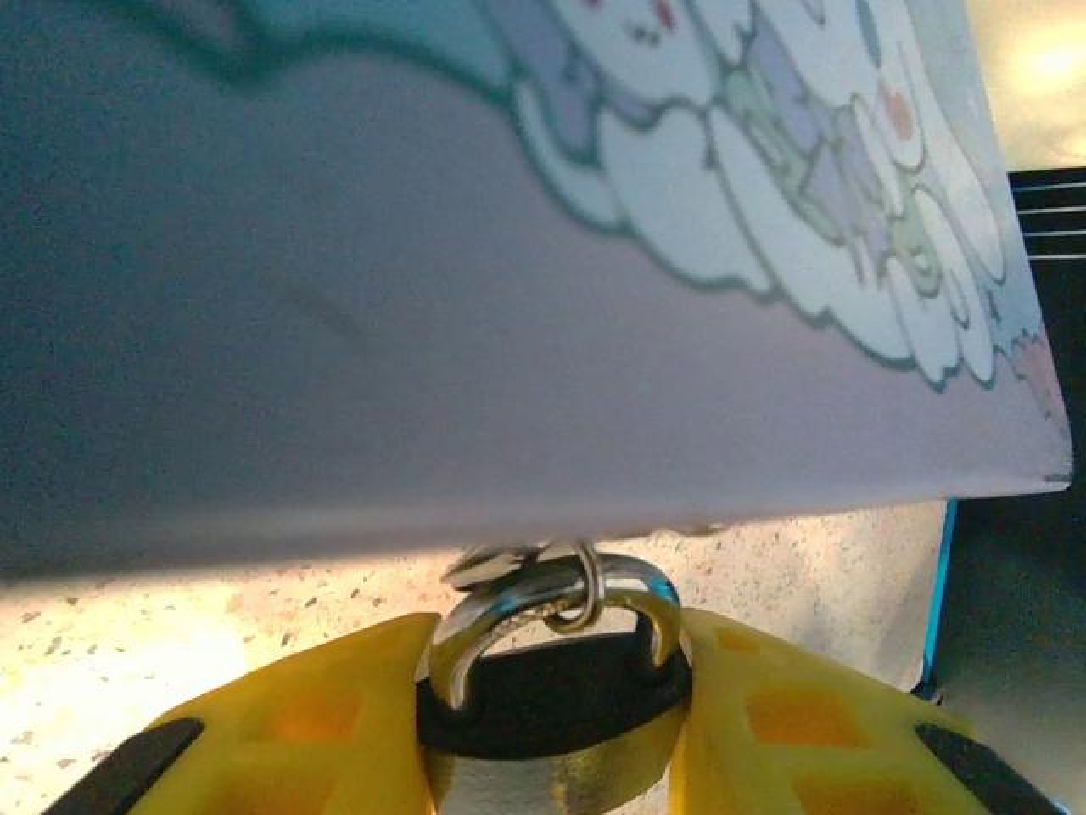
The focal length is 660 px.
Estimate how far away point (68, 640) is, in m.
0.107
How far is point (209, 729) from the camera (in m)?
0.061
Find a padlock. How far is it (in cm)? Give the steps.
Pixel: (564, 725)
Endpoints: (418, 683), (691, 683)
Size in pixels = 691 − 418 = 273 px
Physical size ≈ 3.0 cm
Depth = focal length × physical size ÷ size in pixels = 660 × 3.0 ÷ 273 = 7.3 cm
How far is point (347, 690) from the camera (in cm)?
6.9
